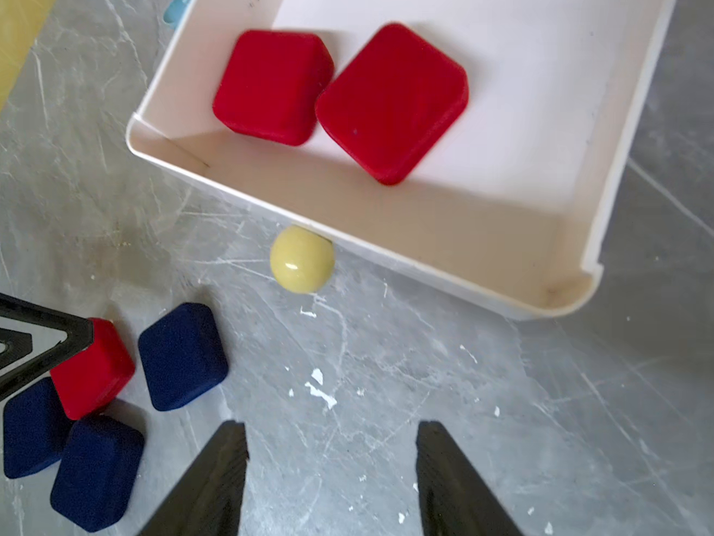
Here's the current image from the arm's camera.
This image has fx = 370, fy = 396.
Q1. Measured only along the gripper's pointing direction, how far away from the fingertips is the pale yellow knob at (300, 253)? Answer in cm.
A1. 7.3

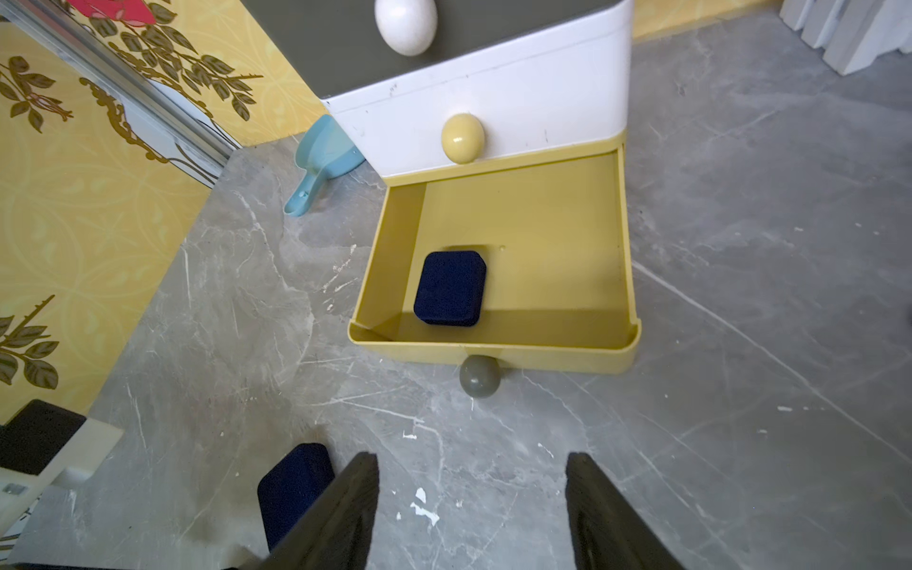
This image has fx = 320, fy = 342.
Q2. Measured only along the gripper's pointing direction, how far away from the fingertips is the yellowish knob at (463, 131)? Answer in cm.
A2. 15.5

